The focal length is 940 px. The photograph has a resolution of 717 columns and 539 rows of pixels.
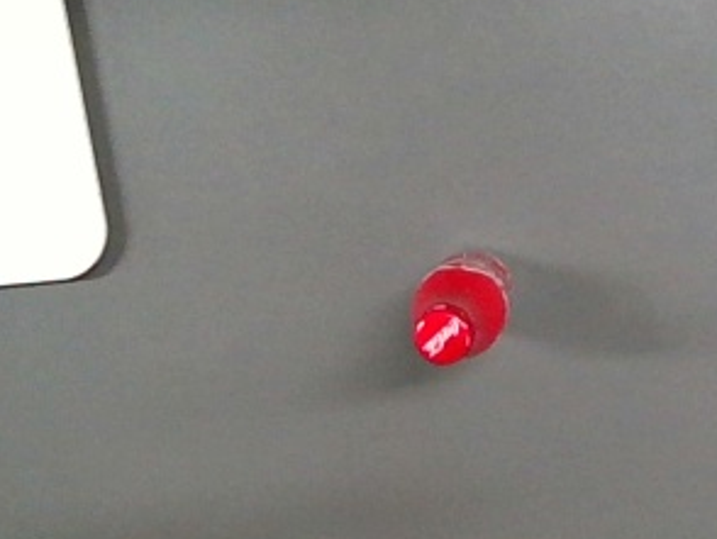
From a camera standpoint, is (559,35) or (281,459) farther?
(281,459)

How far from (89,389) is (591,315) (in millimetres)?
339

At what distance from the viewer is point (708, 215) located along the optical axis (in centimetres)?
57.7

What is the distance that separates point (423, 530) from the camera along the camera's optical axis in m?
0.635

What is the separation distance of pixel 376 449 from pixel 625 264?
20.7 centimetres

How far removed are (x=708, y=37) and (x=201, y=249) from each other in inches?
13.61

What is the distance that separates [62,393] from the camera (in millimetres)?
669

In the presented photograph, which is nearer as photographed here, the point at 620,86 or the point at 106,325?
the point at 620,86

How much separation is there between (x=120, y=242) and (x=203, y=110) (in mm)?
101

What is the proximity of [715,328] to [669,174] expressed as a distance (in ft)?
0.340

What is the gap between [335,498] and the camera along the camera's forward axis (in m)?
0.643

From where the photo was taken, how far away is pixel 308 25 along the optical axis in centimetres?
61.0

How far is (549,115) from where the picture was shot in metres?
0.589

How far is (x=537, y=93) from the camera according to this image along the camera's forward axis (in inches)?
23.19

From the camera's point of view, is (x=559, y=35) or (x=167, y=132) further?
(x=167, y=132)

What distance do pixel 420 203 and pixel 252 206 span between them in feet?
0.352

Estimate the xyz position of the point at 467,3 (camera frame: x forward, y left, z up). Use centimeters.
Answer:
(59.1, -6.8, 16.0)

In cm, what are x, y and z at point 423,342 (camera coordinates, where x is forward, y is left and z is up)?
(45.3, -3.1, -3.5)

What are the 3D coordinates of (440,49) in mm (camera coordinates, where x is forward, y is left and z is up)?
(597, -52, 133)

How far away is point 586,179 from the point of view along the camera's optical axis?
58.9 centimetres

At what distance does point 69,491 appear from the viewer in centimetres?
67.7
